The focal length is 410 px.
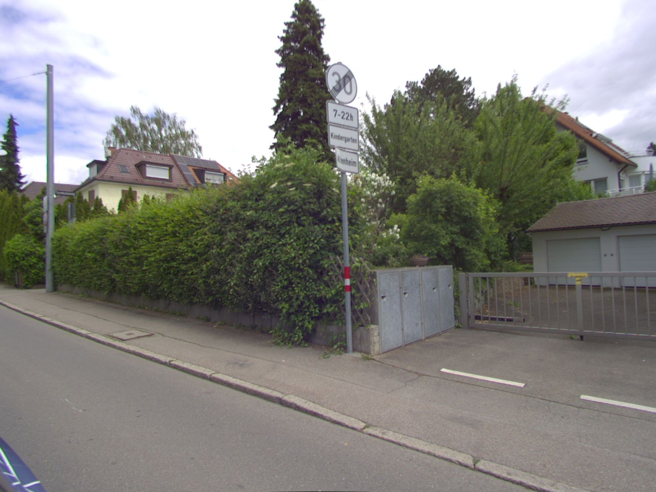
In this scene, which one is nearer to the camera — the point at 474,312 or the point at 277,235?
the point at 277,235

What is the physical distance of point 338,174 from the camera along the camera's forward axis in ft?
23.0

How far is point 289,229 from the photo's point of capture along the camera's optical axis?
21.7ft

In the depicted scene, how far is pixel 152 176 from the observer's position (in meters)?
37.6

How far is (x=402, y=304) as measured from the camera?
256 inches

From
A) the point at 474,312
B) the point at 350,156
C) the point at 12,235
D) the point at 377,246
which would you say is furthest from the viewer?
the point at 12,235

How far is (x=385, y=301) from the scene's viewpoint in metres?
6.19

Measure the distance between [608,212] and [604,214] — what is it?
19 cm

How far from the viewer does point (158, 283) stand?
9677mm

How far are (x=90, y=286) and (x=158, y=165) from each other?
97.8ft

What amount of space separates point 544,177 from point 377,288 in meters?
13.0

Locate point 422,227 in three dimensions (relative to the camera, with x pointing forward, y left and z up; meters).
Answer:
(9.48, -2.17, 0.41)

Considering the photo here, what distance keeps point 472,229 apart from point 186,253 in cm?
640

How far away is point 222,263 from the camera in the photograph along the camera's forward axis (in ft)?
25.4

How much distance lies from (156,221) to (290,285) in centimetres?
507

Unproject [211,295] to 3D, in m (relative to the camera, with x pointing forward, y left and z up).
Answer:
(8.36, 2.39, -0.99)

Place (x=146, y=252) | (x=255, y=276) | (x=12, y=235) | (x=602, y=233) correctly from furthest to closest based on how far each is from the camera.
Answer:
(x=12, y=235)
(x=602, y=233)
(x=146, y=252)
(x=255, y=276)

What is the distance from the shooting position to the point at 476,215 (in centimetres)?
916

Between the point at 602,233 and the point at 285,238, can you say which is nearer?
the point at 285,238

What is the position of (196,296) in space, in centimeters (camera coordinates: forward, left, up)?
(891, 287, -107)

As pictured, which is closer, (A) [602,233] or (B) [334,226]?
(B) [334,226]

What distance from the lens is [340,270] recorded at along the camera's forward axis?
6.32 metres

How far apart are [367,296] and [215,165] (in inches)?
1693
